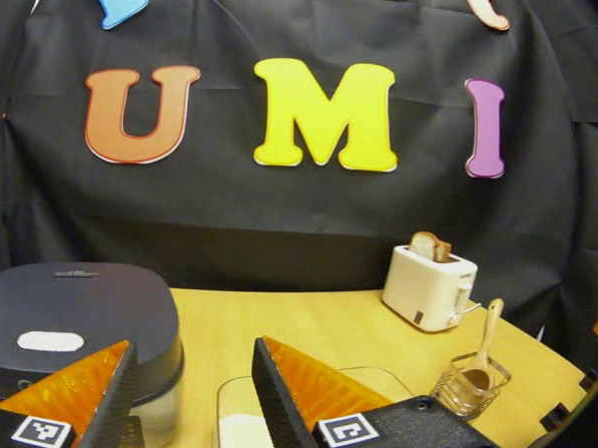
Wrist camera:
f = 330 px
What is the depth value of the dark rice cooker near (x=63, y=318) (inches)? About 7.5 inches.
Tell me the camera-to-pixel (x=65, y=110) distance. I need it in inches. About 23.5 inches.
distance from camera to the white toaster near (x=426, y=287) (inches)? About 22.4 inches.
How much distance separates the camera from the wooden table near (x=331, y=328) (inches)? About 23.2 inches.
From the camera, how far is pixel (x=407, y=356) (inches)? About 19.2 inches.
